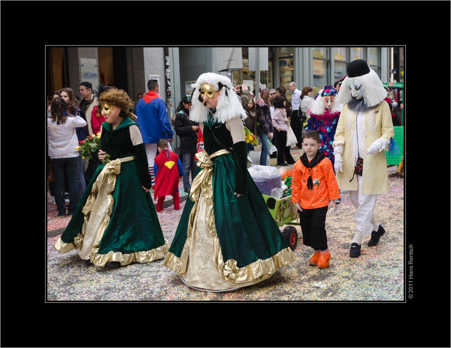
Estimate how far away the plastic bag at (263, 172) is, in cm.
535.9
